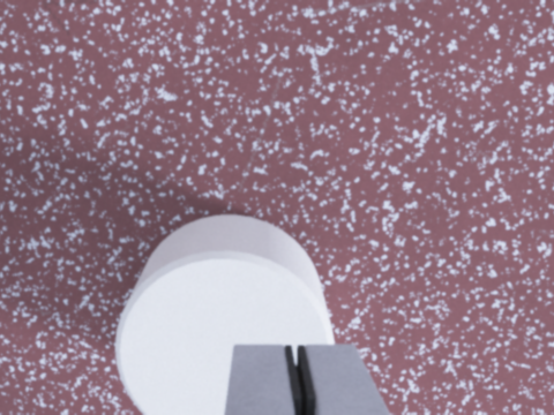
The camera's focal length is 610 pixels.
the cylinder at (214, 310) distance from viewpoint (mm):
125
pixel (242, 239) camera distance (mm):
131
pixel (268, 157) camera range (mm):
146
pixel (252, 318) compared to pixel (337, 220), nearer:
pixel (252, 318)
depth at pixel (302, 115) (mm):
143
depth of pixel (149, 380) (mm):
129
